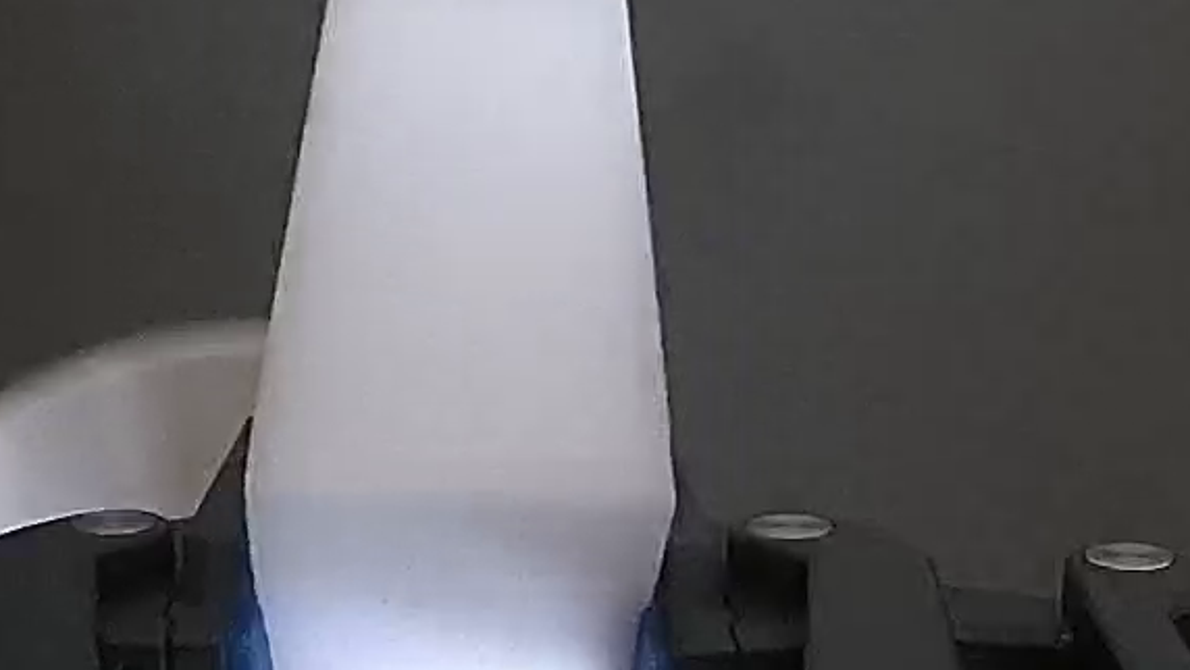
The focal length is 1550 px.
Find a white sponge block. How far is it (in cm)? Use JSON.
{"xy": [464, 487], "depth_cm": 10.2}
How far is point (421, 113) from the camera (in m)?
0.126
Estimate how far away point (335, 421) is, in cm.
10.5
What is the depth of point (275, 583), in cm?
10.2
